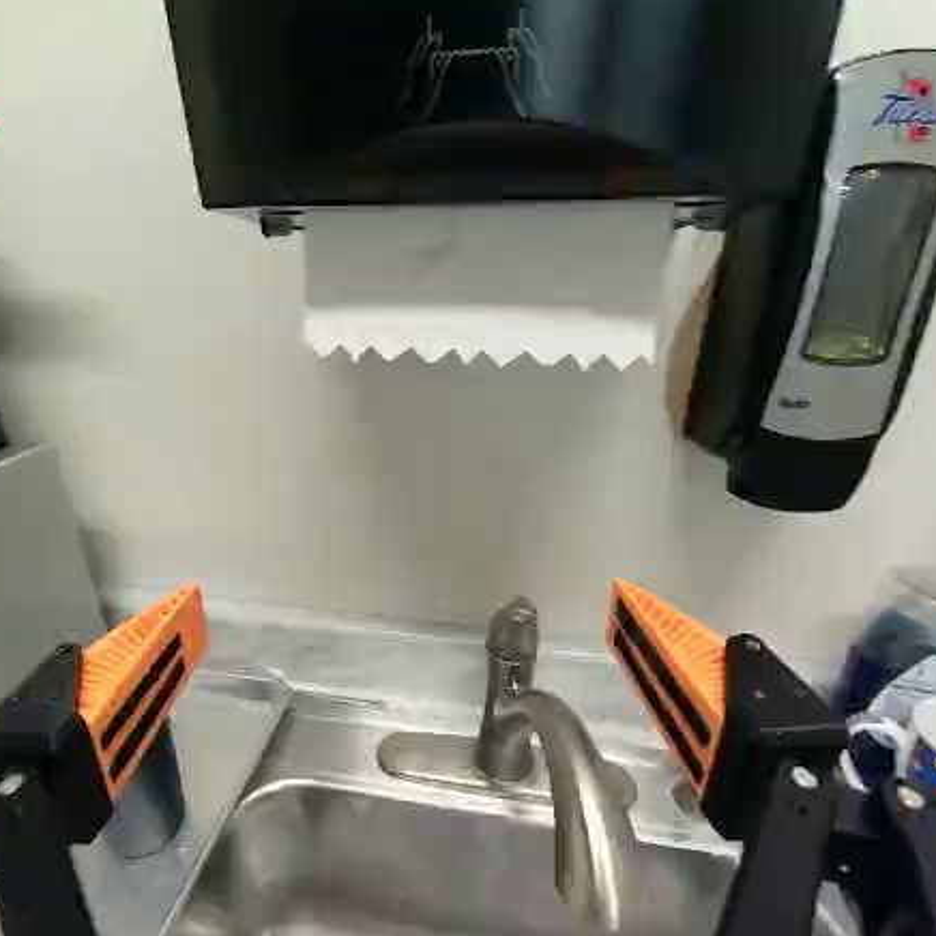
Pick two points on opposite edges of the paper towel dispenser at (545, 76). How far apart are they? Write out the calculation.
Actual size ~ 28.6 cm
Endpoints: (179, 76), (825, 76)
Apparent size = 825 - 179 = 646 px
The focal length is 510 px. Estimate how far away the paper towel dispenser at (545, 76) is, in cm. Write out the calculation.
Distance = focal length * actual size / apparent size = 510 * 28.6 / 646 = 22.6 cm
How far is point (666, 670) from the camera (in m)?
0.141
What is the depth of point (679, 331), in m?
0.441
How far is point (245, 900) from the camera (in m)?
0.511
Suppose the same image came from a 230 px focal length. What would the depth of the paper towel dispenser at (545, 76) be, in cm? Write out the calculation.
Distance = focal length * actual size / apparent size = 230 * 28.6 / 646 = 10.2 cm
